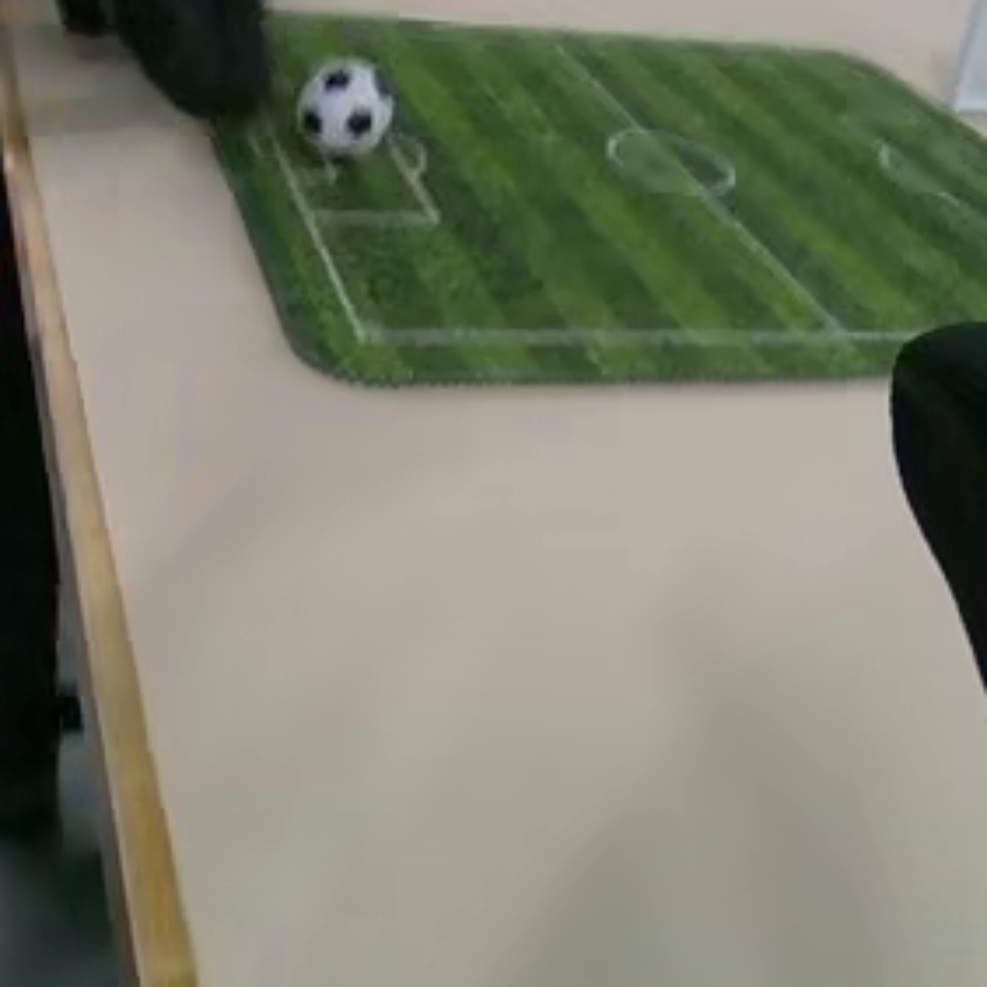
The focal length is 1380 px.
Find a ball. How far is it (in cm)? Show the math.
Position in the image: (348, 106)
Opposite edges: (299, 110), (393, 110)
Span in pixels = 393 - 299 = 94 px
Physical span ≈ 2.2 cm
Distance from the camera = focal length * physical span / span in pixels = 1380 * 2.2 / 94 = 32.3 cm
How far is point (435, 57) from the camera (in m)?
0.407
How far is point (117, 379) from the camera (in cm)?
23.7
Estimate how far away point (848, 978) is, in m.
0.150
